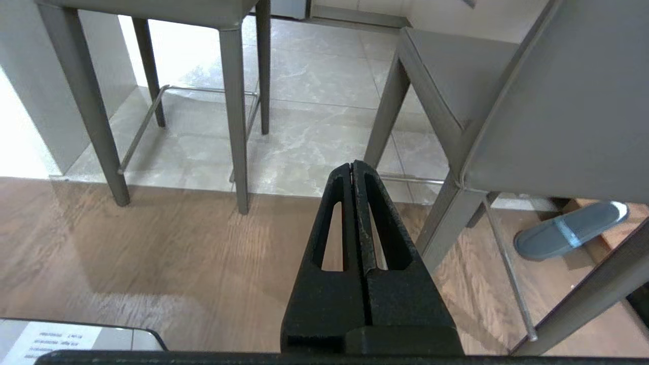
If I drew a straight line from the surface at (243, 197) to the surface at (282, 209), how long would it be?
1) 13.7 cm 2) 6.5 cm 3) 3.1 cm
1
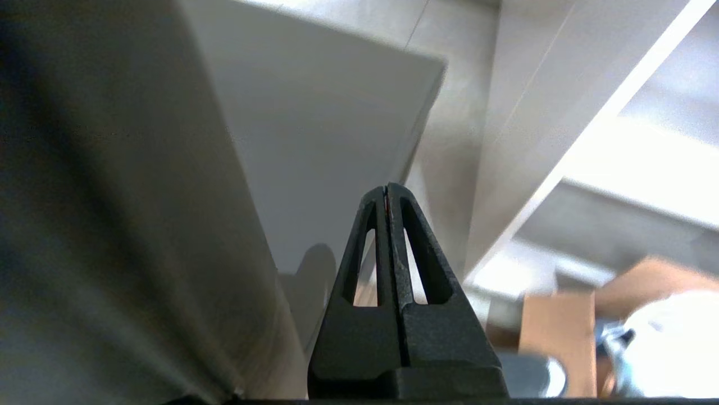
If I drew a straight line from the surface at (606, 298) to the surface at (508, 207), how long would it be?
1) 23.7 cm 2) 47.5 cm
1
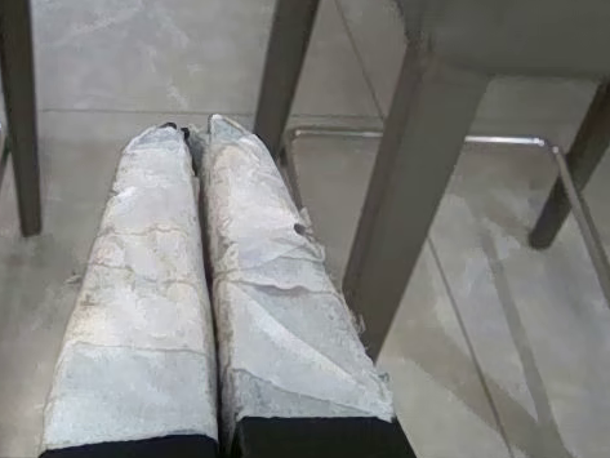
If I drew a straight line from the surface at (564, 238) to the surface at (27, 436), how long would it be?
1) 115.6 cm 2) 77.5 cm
2
